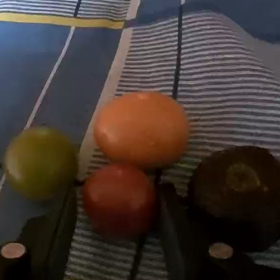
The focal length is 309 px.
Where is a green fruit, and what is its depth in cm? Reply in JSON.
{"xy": [40, 169], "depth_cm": 12.1}
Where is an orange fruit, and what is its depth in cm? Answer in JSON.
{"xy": [141, 130], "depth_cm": 11.9}
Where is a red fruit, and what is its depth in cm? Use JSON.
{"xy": [120, 200], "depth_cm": 10.6}
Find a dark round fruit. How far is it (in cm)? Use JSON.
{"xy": [245, 196], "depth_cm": 9.8}
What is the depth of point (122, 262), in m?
0.11
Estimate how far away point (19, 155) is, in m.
0.12
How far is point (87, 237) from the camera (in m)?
0.12
